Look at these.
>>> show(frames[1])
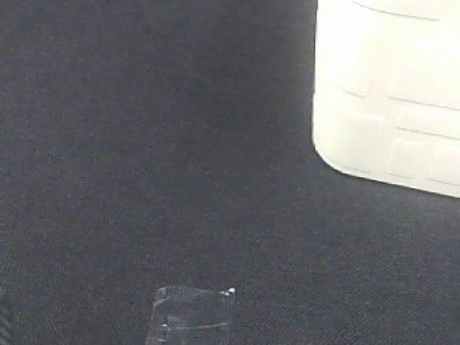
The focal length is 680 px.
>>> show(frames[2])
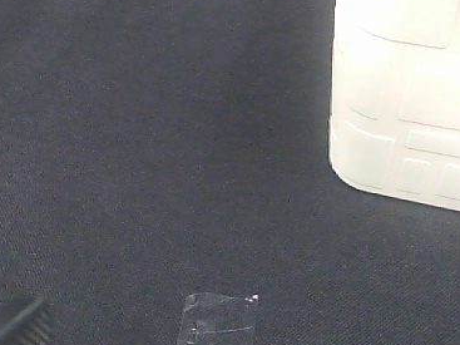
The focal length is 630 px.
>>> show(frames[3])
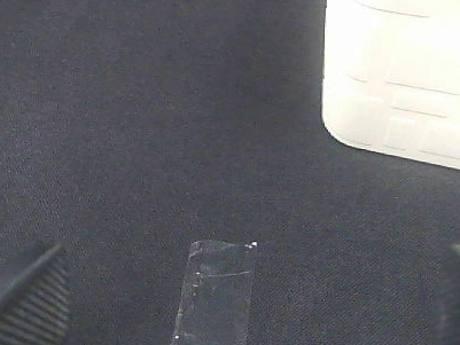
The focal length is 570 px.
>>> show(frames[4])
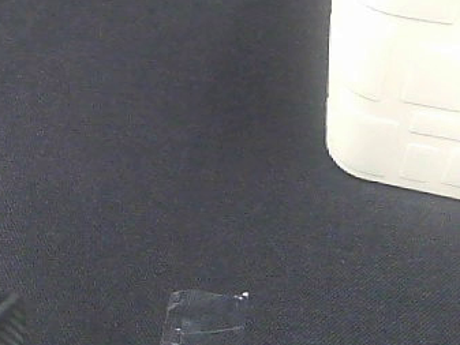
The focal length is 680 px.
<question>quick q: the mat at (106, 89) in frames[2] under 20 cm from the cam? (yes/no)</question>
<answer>No</answer>
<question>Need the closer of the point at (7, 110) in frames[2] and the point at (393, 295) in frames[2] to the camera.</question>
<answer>point at (393, 295) in frames[2]</answer>
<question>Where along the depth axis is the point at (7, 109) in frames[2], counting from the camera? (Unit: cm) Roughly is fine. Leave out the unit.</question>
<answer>49</answer>
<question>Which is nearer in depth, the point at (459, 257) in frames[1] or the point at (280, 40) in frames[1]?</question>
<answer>point at (459, 257) in frames[1]</answer>
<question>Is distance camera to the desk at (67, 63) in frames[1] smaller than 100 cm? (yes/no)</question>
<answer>Yes</answer>
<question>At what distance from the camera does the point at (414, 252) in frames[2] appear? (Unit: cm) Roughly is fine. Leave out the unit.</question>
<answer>39</answer>
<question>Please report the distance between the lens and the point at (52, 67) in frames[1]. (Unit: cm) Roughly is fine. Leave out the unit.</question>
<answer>49</answer>
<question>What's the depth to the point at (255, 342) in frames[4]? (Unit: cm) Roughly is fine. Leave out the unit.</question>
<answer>36</answer>
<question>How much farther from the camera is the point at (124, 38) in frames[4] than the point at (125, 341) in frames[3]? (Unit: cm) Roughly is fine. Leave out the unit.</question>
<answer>17</answer>
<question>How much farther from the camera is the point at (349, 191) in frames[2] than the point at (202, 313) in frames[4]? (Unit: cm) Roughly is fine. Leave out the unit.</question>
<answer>6</answer>
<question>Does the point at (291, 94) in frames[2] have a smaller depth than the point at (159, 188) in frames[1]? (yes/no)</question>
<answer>No</answer>
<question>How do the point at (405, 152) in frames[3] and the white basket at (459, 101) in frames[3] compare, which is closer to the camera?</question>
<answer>white basket at (459, 101) in frames[3]</answer>
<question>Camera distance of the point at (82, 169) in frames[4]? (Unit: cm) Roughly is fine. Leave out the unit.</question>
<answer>44</answer>
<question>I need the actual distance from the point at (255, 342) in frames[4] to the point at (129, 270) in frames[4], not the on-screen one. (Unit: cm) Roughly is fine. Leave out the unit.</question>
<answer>8</answer>
